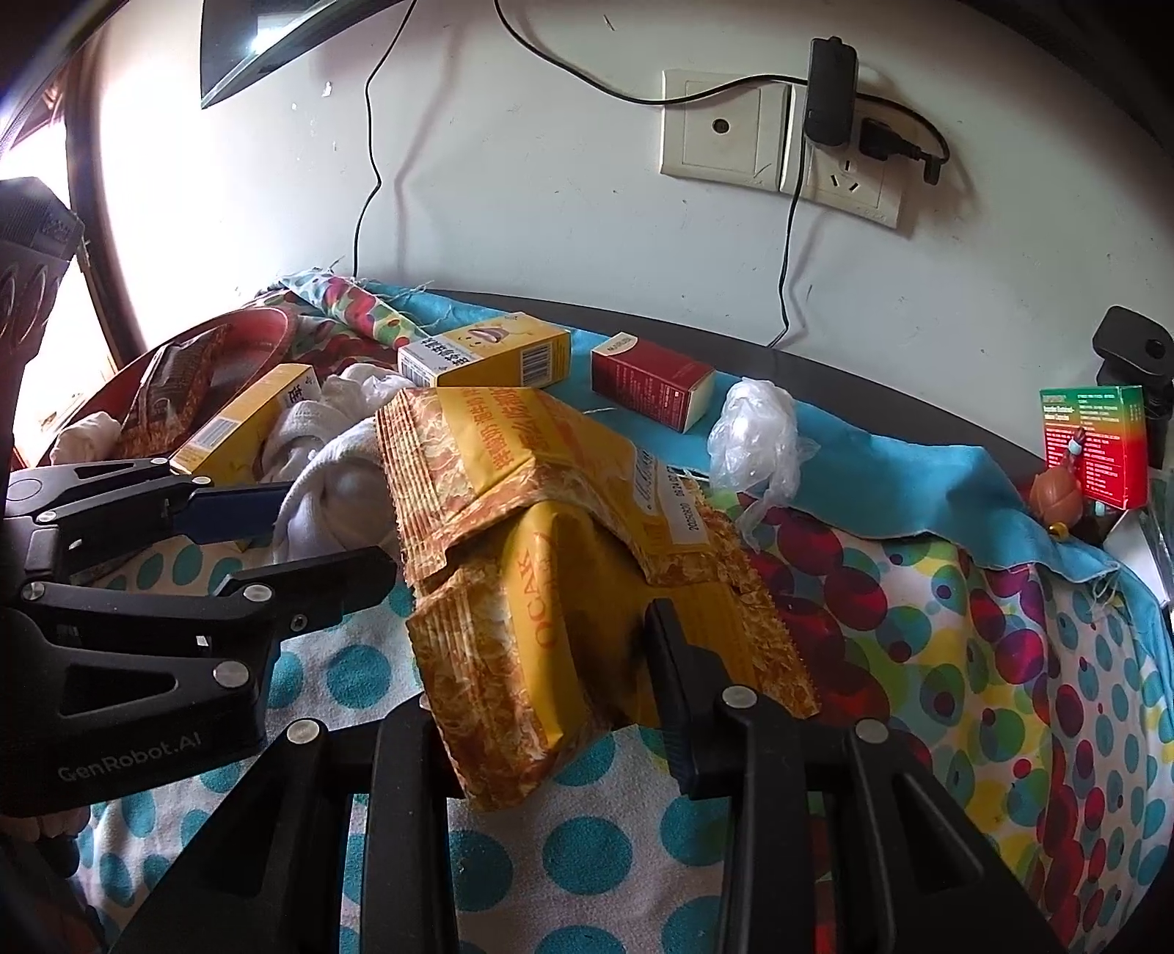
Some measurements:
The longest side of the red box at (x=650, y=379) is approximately 2.6 inches.
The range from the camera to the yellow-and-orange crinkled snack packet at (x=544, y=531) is 3.2 inches.
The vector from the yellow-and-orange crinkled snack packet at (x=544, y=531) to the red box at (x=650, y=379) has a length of 6.1 inches.
